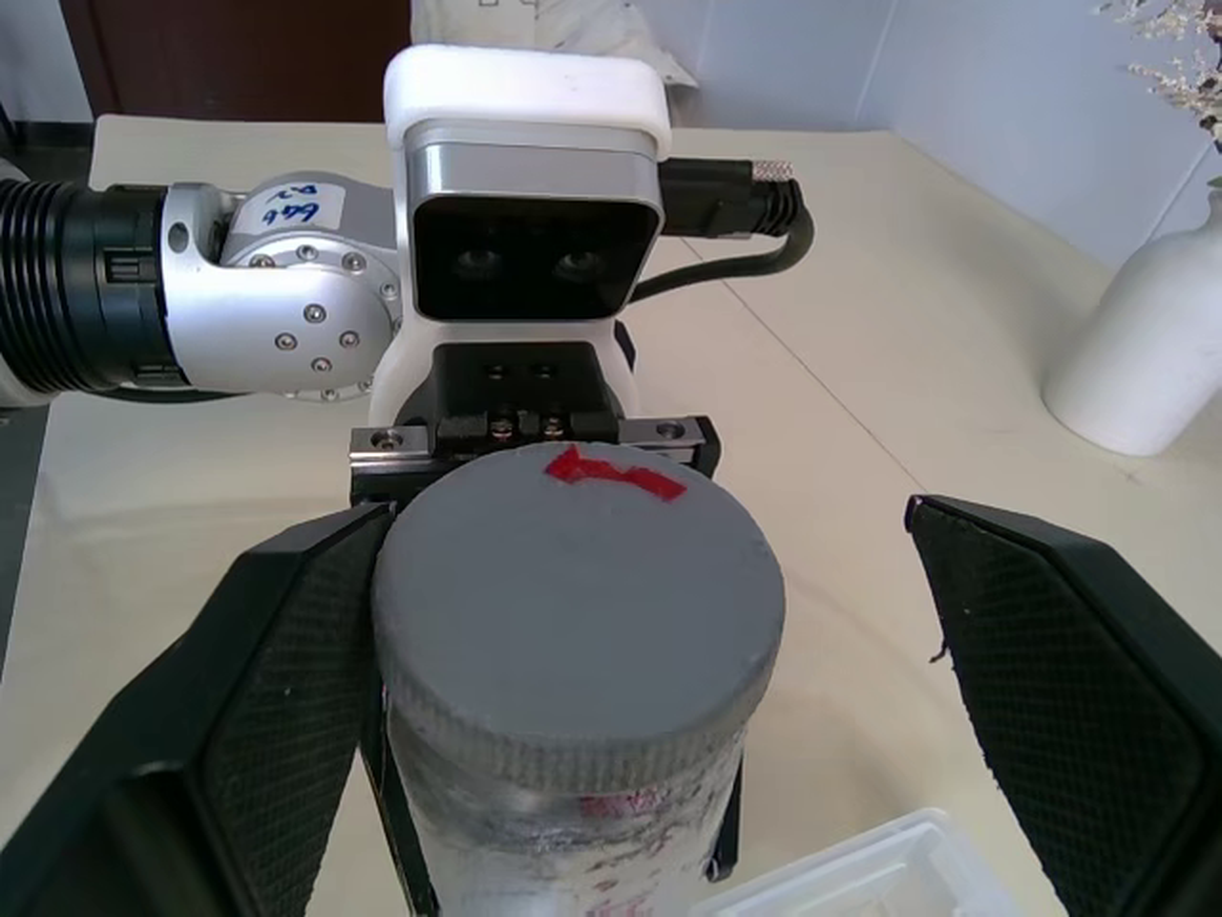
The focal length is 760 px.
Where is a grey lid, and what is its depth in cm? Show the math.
Pixel: (579, 635)
Endpoints: (375, 618), (781, 618)
Span in pixels = 781 − 375 = 406 px
Physical span ≈ 4.3 cm
Depth = focal length × physical span ÷ span in pixels = 760 × 4.3 ÷ 406 = 8.0 cm
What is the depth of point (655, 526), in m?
0.090
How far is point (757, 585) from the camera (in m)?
0.084
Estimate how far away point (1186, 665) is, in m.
0.062
